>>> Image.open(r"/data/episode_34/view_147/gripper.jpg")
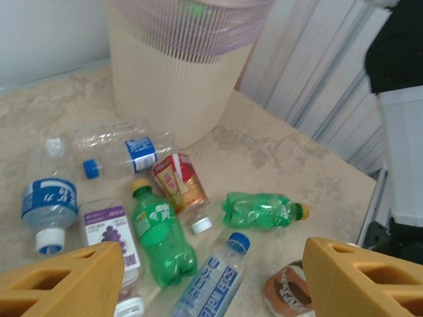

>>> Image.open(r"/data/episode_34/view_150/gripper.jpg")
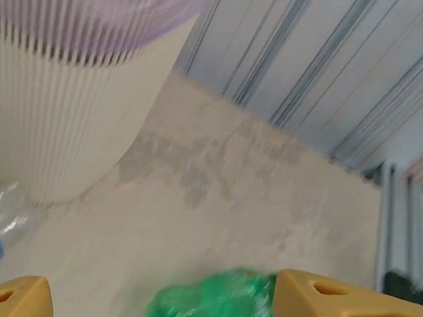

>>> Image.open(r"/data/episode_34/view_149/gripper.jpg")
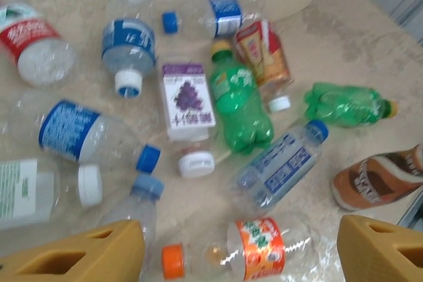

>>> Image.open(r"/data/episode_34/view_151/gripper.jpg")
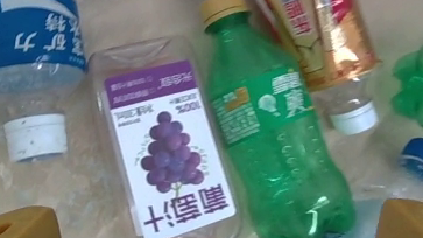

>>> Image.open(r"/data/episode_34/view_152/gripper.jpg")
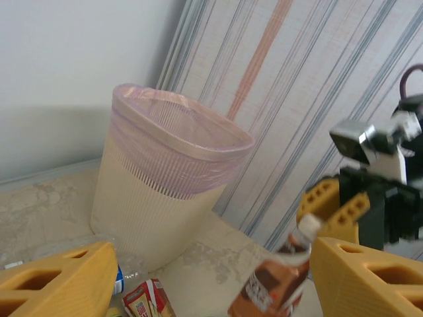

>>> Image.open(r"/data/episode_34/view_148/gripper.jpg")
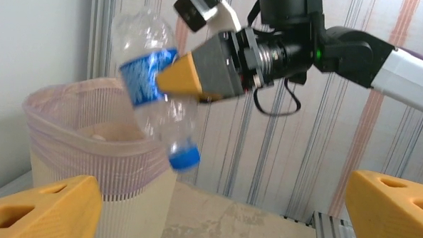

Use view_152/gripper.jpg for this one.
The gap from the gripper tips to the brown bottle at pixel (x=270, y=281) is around 8.2in.
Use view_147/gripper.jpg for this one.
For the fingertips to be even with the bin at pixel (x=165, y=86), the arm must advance 13.6in.
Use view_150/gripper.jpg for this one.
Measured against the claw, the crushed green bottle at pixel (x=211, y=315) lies right.
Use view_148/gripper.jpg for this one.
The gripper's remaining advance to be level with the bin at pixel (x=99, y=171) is 8.7in.
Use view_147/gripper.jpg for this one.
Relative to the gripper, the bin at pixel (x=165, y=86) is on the left.
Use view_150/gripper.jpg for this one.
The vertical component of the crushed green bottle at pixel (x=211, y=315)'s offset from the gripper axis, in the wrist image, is 8.2in down.
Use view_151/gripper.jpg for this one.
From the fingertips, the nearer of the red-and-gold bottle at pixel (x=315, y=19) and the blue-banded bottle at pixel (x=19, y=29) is the blue-banded bottle.
